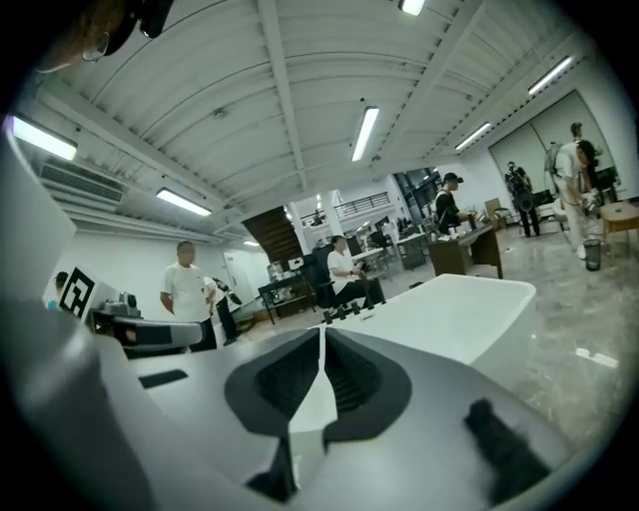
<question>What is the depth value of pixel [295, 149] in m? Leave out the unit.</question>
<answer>2.11</answer>
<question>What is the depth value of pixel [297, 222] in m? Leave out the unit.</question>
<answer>4.06</answer>
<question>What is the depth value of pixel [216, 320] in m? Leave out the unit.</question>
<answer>2.88</answer>
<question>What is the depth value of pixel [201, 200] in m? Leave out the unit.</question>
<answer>2.55</answer>
